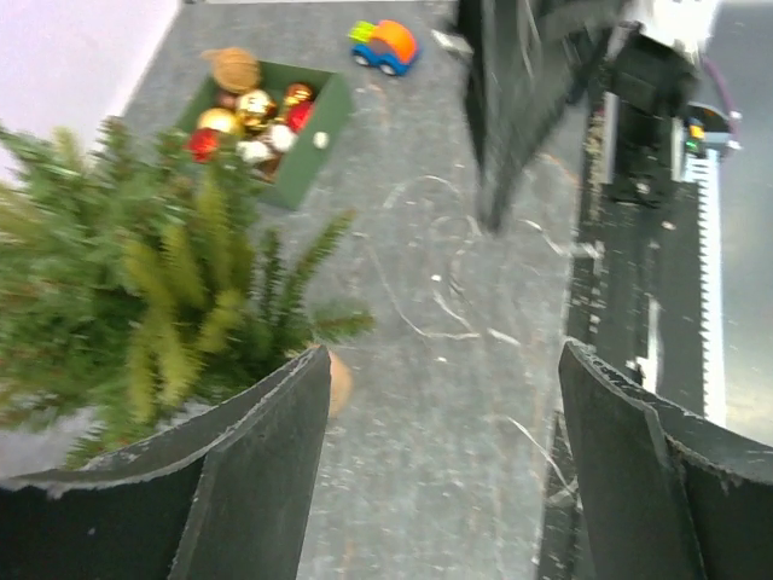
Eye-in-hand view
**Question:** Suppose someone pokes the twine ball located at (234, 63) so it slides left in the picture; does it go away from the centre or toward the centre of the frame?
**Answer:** away from the centre

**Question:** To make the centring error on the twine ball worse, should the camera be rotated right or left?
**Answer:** right

